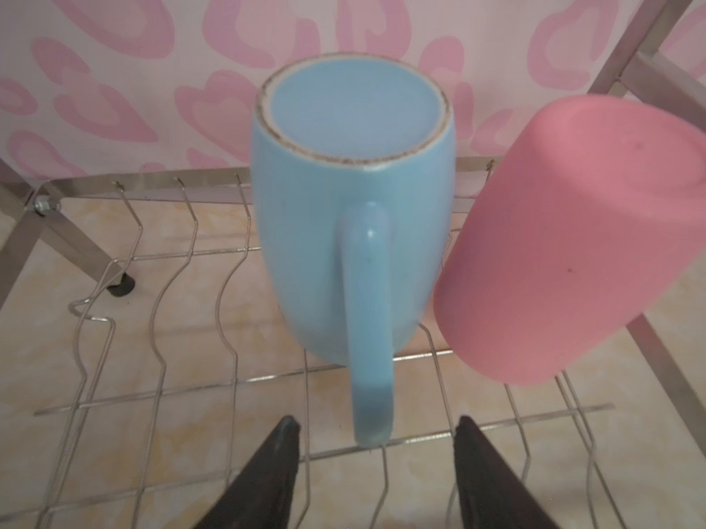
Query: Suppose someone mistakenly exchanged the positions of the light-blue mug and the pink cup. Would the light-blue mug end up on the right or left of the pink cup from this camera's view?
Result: right
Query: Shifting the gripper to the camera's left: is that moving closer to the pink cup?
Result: no
